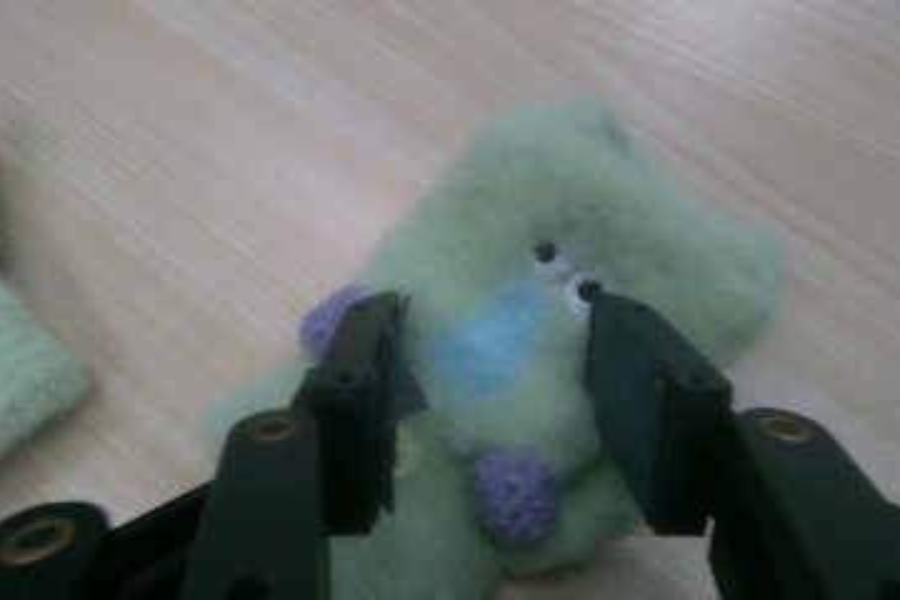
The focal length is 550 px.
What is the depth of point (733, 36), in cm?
14.6
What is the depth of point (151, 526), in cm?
6.2
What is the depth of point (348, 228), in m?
0.13
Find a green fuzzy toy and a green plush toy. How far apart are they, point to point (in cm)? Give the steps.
Green fuzzy toy: pixel (1, 378), depth: about 12.3 cm
Green plush toy: pixel (553, 221), depth: about 11.6 cm
Gap in the image plane: about 12.9 cm
Depth gap = 12.3 - 11.6 = 0.7 cm
Total distance = sqrt(gap in the image plane^2 + depth gap^2) = sqrt(12.9^2 + 0.7^2) = 12.9 cm
